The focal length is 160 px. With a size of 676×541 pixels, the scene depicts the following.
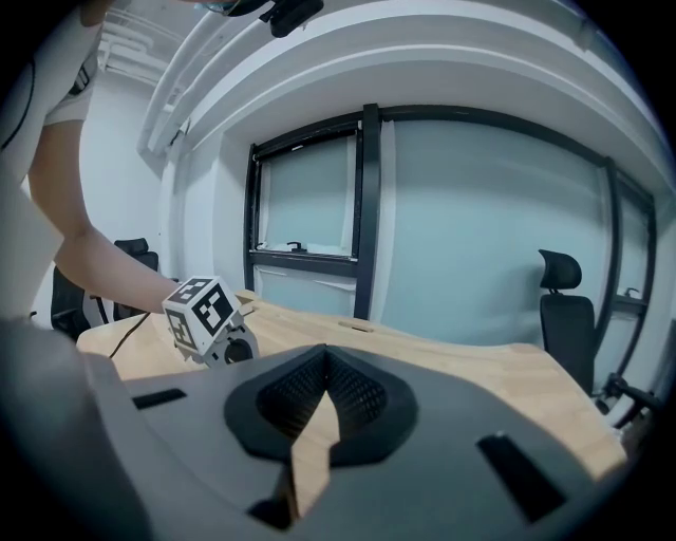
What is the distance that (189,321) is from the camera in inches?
5.71

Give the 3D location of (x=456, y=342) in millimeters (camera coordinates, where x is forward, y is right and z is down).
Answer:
(686, 668, 397)

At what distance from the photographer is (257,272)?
1157 millimetres

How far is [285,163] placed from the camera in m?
0.965

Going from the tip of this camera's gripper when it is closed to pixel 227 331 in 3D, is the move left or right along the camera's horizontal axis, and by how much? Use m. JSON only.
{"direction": "left", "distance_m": 0.156}

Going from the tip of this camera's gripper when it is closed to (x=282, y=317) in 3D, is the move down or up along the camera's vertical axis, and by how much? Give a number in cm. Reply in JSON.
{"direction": "down", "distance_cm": 12.3}

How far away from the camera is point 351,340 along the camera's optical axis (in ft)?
1.451

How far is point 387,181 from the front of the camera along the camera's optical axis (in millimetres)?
732

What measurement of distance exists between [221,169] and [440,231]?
135.1 centimetres

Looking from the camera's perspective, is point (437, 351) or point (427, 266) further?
point (427, 266)

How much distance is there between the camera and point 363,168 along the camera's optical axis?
2.224 feet

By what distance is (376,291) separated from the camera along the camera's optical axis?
829 mm

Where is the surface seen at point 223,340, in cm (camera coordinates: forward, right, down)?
(20.1, -16.6, 10.8)

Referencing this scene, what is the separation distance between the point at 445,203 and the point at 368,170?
403 mm

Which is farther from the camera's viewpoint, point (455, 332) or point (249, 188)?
point (249, 188)

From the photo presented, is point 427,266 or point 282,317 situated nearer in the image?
point 282,317

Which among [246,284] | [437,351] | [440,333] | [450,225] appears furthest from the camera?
[246,284]

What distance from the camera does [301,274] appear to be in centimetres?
99.7

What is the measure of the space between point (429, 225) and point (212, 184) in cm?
130.6

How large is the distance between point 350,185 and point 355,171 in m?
0.095

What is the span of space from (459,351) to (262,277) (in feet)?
4.002

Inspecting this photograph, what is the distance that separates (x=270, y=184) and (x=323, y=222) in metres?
0.543

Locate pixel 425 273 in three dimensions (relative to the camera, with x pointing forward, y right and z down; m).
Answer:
(0.727, 0.459, 0.019)

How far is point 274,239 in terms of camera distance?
3.591 ft

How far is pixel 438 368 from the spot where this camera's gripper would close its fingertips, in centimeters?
38.0

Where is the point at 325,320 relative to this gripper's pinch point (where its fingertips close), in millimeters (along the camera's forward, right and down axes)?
(450, -19, 132)

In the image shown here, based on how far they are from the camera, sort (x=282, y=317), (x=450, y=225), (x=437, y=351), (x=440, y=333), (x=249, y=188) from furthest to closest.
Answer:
(x=249, y=188) → (x=440, y=333) → (x=450, y=225) → (x=282, y=317) → (x=437, y=351)
